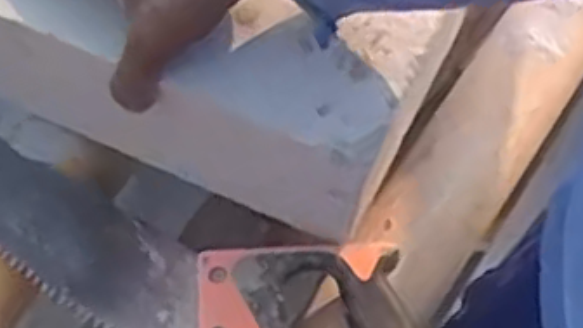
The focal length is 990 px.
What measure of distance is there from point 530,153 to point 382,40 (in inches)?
7.00

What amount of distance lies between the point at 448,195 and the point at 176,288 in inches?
7.27

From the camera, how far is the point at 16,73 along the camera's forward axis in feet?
2.110

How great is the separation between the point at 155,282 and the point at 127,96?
0.385ft

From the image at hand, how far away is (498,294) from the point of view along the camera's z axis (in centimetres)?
61.1

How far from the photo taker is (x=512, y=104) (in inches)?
26.85

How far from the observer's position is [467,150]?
0.663 meters

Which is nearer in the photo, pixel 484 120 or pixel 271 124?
pixel 271 124

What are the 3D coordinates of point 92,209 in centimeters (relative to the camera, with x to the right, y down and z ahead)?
(-12.7, 2.9, 62.5)

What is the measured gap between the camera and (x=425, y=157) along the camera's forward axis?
669 millimetres

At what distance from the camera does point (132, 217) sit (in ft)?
2.028

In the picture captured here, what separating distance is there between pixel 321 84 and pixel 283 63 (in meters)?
0.025

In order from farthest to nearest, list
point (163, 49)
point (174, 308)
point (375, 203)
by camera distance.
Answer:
point (375, 203) → point (174, 308) → point (163, 49)

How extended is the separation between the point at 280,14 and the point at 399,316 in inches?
7.48

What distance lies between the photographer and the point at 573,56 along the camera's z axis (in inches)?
27.72

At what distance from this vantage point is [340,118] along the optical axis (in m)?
0.540

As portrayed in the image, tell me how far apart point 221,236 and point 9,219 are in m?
0.137

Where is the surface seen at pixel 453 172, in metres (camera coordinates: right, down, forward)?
(0.105, 0.006, 0.652)

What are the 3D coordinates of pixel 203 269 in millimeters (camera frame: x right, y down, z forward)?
(-53, 64, 588)

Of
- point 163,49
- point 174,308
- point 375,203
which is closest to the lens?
point 163,49

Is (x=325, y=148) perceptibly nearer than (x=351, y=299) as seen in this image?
Yes

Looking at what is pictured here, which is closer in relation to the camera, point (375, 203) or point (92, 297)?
point (92, 297)

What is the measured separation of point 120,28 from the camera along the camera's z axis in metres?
0.558
